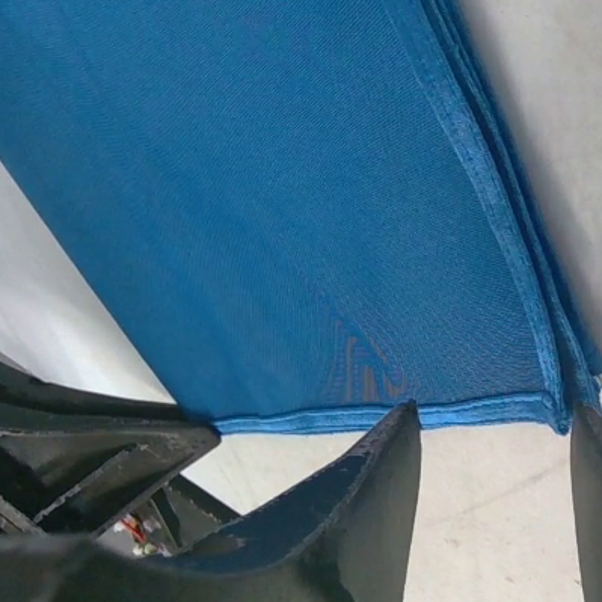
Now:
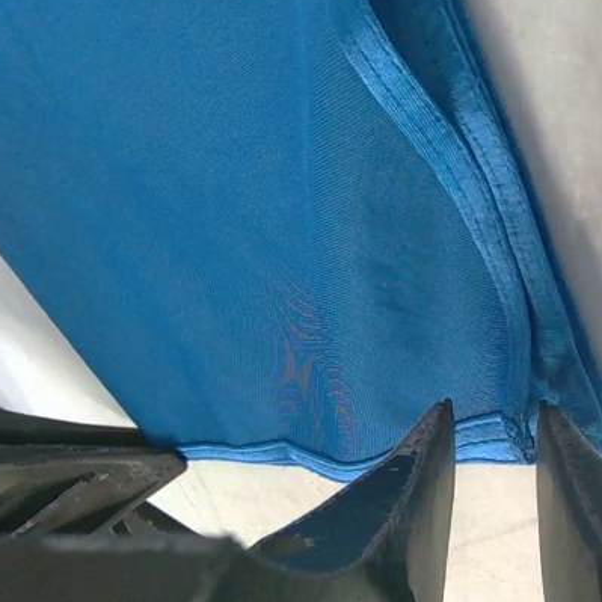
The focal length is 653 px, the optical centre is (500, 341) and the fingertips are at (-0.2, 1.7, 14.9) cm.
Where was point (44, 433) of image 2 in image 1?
[91, 405]
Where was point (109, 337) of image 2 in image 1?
[149, 311]
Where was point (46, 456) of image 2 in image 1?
[92, 425]
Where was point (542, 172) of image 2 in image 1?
[521, 131]
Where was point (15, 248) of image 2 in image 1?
[71, 234]
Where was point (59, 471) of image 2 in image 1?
[104, 440]
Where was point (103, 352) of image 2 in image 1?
[146, 331]
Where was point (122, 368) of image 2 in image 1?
[164, 347]
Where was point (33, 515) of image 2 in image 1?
[80, 480]
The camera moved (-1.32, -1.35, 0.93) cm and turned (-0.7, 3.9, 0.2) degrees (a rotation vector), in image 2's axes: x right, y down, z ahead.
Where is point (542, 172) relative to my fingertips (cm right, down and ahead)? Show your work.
Same point in image 1: (521, 131)
Lens distortion: small
With the camera's turn undone = (521, 131) rotated by (0.7, -3.9, -0.2) degrees = (476, 122)
Shift in x = 476 - 542 = -66 px
Pixels from centre = 476 - 500 = -24 px
Depth = (focal length * move right - pixels from centre * move ahead) / shift = (653 * (-1.32) - (-24) * 0.93) / (-66) = (-861.96 - (-22.32)) / (-66) = -839.64 / (-66) = 12.7 cm
Right of the camera = (x - centre x) * depth / focal length = (542 - 500) * 12.7 / 653 = 0.8 cm
Down from the camera = (y - centre y) * depth / focal length = (172 - 341) * 12.7 / 653 = -3.3 cm
Offset = (right, down, depth) - fingertips = (0.8, -3.3, 12.7) - (-0.2, 1.7, 14.9) = (1.0, -5.0, -2.2) cm
Is that point where the fingertips would close? no
